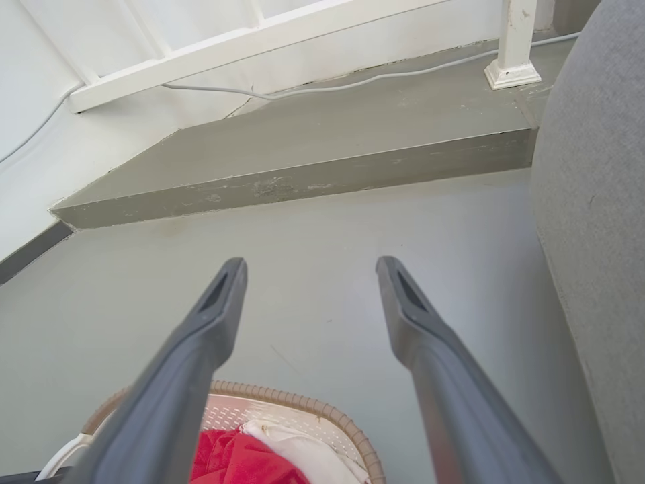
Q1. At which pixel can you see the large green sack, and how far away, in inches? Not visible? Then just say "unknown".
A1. unknown

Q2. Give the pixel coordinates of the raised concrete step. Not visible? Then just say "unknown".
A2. (307,181)

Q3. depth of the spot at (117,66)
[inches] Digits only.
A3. 26.6

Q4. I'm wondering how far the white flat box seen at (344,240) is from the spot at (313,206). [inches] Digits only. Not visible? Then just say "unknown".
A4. unknown

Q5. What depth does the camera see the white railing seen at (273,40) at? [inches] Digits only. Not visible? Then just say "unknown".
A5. 21.0

